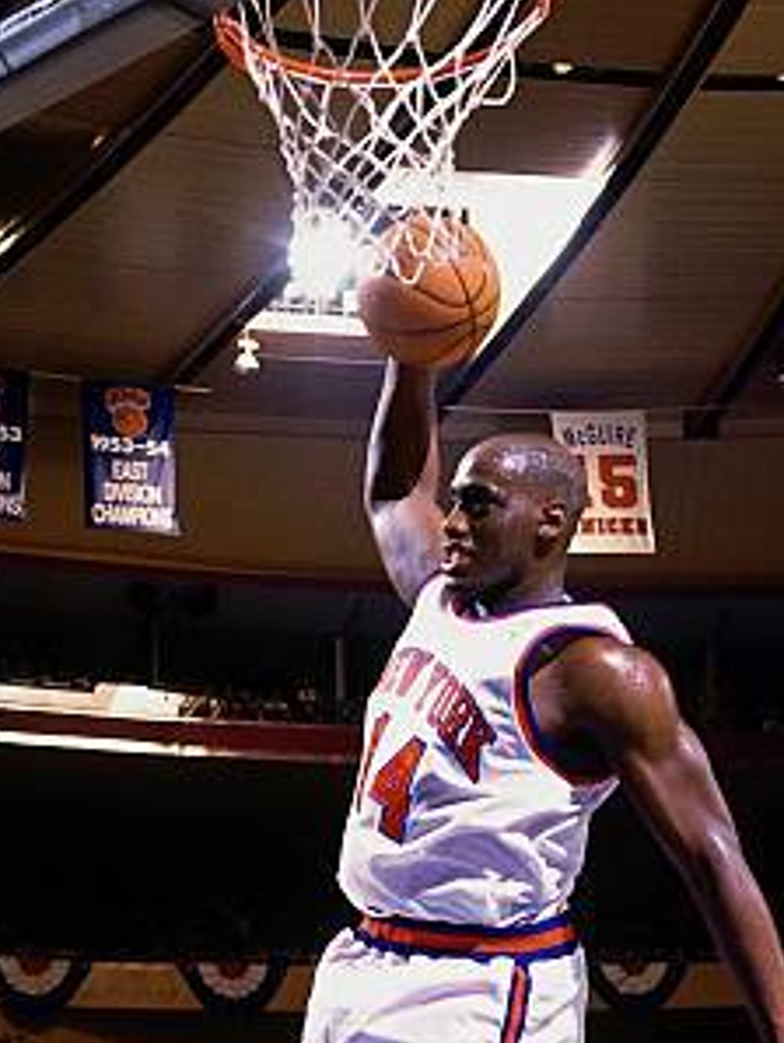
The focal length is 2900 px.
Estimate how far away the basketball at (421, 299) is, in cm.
448.4
